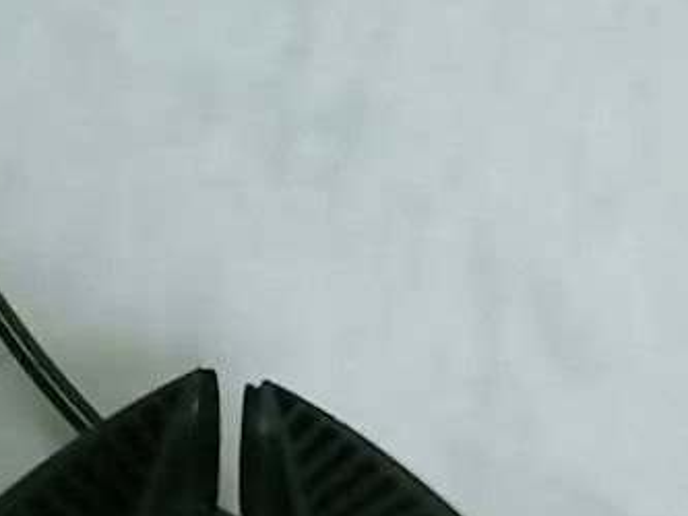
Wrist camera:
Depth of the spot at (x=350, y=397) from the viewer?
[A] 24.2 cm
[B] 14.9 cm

B

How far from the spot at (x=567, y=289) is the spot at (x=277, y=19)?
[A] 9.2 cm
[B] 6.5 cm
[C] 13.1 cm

B

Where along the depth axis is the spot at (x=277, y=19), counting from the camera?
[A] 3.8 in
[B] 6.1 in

B

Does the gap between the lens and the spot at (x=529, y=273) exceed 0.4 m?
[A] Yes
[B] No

B

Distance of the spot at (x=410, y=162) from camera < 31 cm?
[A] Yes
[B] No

A

